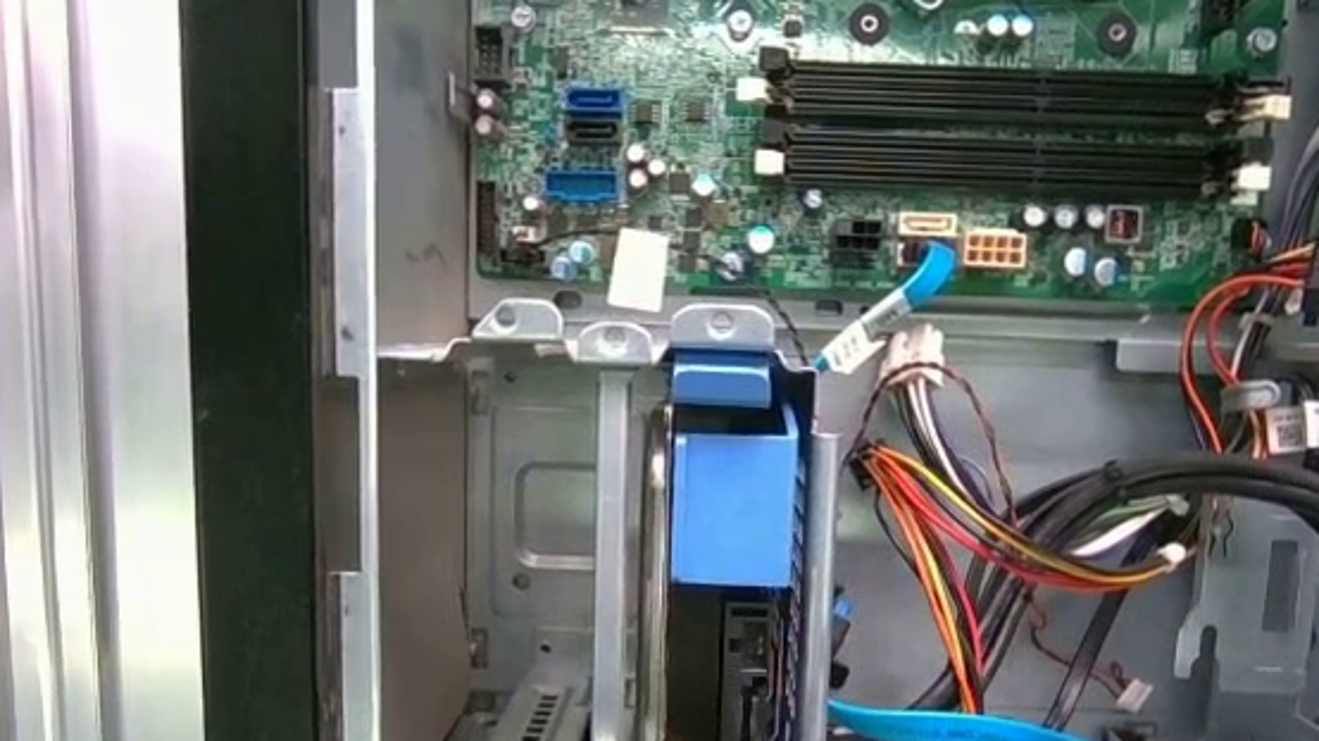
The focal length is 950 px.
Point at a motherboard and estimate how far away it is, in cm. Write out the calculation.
Position in the image: (794, 77)
Opposite edges: (470, 91), (1286, 91)
Span in the image = 1286 - 470 = 816 px
Actual span: about 24.2 cm
Distance from the camera = focal length * actual span / span in the image = 950 * 24.2 / 816 = 28.2 cm
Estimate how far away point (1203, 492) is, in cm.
24.8
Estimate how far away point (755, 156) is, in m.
0.27
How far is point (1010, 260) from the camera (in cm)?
29.0
